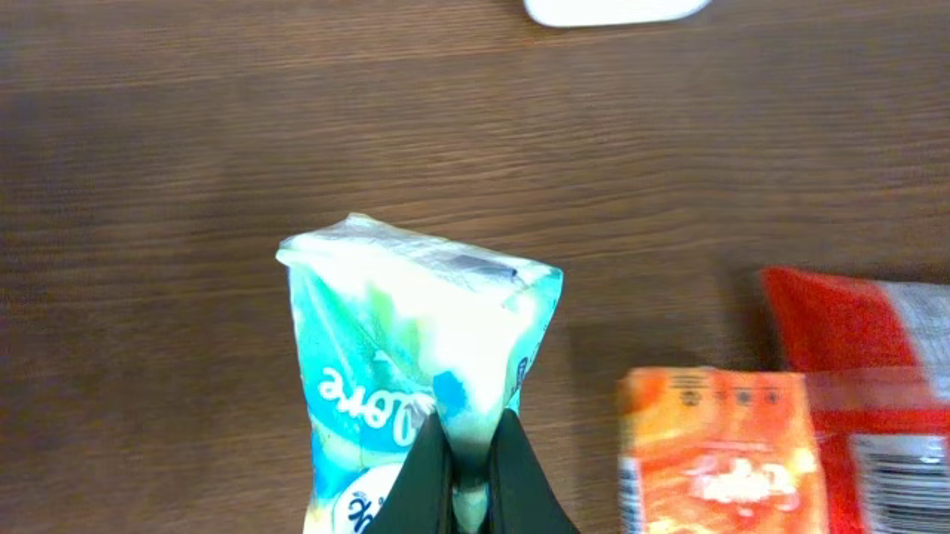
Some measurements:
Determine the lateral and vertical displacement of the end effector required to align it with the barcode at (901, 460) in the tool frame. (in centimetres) 12.1 to the right / 3.6 down
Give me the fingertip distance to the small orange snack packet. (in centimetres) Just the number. 8.7
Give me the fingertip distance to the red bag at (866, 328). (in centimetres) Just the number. 13.7
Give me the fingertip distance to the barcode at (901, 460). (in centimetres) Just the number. 13.0
